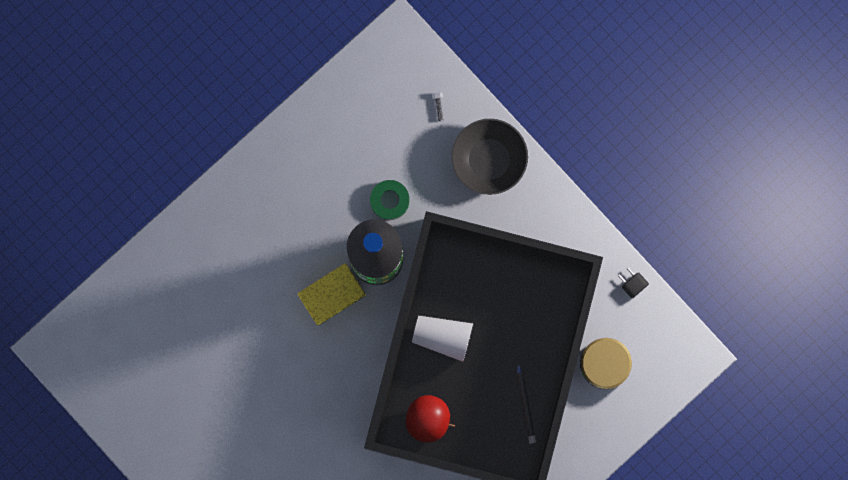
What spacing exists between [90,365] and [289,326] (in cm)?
33.8

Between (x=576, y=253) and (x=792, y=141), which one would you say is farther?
(x=792, y=141)

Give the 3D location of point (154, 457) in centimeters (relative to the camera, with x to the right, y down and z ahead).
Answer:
(-44.9, 36.2, 488.3)

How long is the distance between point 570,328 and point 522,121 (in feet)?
3.138

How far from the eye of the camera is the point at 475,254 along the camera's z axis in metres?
4.908

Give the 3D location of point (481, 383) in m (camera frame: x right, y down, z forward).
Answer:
(0.096, 0.239, 4.888)

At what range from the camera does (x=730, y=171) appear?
5.761m

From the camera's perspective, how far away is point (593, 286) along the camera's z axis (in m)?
4.785

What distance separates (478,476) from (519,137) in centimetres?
57.5

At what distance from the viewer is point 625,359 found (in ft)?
15.941

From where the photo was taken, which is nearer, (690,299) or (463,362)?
(463,362)

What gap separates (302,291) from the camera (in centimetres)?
487.4

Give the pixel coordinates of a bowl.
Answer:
(489, 156)

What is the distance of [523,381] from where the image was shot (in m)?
4.878

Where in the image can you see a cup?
[443,336]

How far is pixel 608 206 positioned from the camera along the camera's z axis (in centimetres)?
575.6

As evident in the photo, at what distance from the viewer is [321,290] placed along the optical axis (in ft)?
15.992

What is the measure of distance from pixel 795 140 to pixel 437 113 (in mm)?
1099
